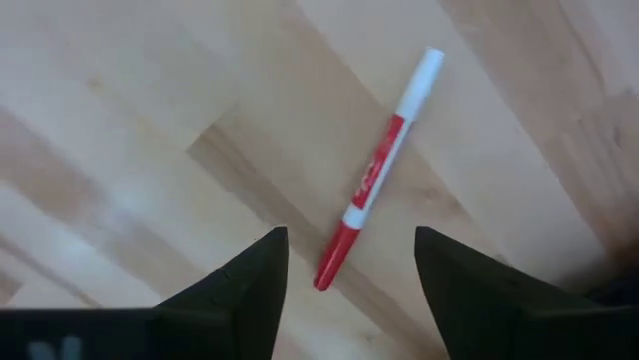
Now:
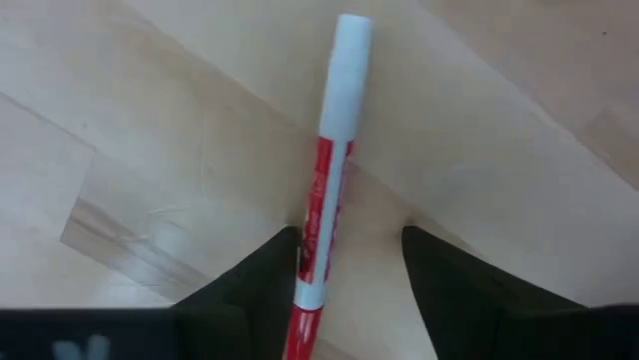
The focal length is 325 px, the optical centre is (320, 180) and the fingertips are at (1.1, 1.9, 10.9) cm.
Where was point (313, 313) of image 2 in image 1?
[354, 231]
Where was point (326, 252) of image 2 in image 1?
[378, 189]
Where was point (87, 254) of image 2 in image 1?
[203, 166]
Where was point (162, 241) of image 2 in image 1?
[264, 171]
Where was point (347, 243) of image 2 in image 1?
[390, 190]
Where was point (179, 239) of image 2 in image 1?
[278, 170]
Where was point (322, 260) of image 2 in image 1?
[374, 194]
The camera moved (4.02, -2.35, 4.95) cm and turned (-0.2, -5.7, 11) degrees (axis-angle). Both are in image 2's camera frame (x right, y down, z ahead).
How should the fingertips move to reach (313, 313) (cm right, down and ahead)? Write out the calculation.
In image 1: (354, 231)
Lens distortion: small
Corrected for the turn = (354, 231) rotated by (0.2, 5.7, -11) degrees = (396, 220)
Parallax in y = 220 - 313 = -93 px
Pixels from centre = 220 - 180 = 40 px
Depth = (focal length * move down - pixels from centre * move ahead) / parallax = (325 * (-2.35) - 40 * 4.95) / (-93) = (-763.75 - 198) / (-93) = -961.75 / (-93) = 10.3 cm
Right of the camera = (x - centre x) * depth / focal length = (313 - 320) * 10.3 / 325 = -0.2 cm
Down from the camera = (y - centre y) * depth / focal length = (313 - 180) * 10.3 / 325 = 4.2 cm
From the fingertips = (right, down, depth) - fingertips = (-0.2, 4.2, 10.3) - (1.1, 1.9, 10.9) = (-1.3, 2.3, -0.6) cm
Is that point where the fingertips would close? no
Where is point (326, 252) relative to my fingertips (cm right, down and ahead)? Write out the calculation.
In image 1: (378, 189)
Lens distortion: small
Corrected for the turn = (378, 189) rotated by (0.2, 5.7, -11) degrees = (412, 173)
Parallax in x = 412 - 326 = 86 px
Pixels from centre = 412 - 320 = 92 px
Depth = (focal length * move right - pixels from centre * move ahead) / parallax = (325 * 4.02 - 92 * 4.95) / 86 = (1306.5 - 455.4) / 86 = 851.1 / 86 = 9.9 cm
Right of the camera = (x - centre x) * depth / focal length = (326 - 320) * 9.9 / 325 = 0.2 cm
Down from the camera = (y - centre y) * depth / focal length = (252 - 180) * 9.9 / 325 = 2.2 cm
From the fingertips = (right, down, depth) - fingertips = (0.2, 2.2, 9.9) - (1.1, 1.9, 10.9) = (-0.9, 0.3, -1.0) cm
Is that point where the fingertips would close? yes
